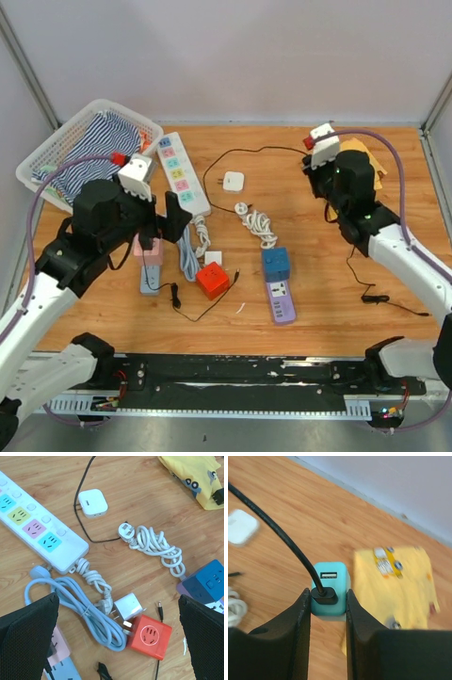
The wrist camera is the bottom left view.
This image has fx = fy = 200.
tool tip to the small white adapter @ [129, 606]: 0.237 meters
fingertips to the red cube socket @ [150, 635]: 0.215 meters
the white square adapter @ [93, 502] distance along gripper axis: 0.328 meters
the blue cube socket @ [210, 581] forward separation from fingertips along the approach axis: 0.134 meters
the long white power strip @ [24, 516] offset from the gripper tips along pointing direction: 0.253 meters
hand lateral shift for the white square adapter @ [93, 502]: left 0.062 meters
